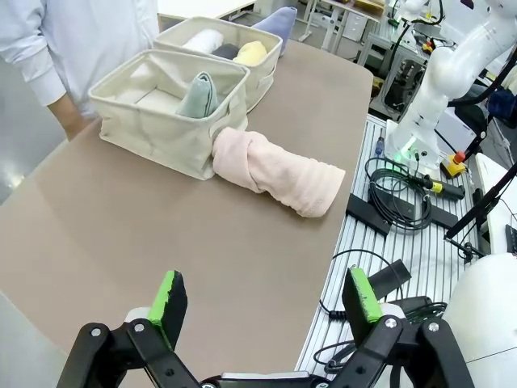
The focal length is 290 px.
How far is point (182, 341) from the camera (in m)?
0.373
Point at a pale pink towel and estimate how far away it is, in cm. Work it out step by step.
Pixel: (275, 170)
Opposite edges: (213, 145), (334, 198)
Span in pixels = √((334 - 213)² + (198 - 145)²) = 132 px
True span ≈ 23.7 cm
Distance = focal length · true span / span in pixels = 290 · 23.7 / 132 = 52.1 cm
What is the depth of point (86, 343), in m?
0.081
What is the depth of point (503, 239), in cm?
70.6
